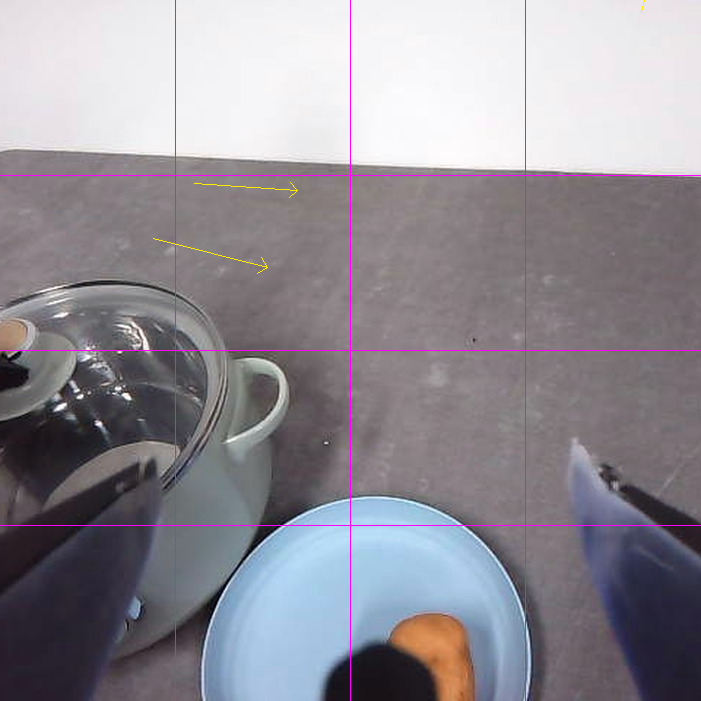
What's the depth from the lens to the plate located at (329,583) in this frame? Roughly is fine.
Depth: 45 cm.

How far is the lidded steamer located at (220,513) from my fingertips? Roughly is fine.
About 31 cm straight-line.

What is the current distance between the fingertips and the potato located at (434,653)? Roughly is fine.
Looks like 27 cm.

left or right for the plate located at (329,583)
Hmm, left.

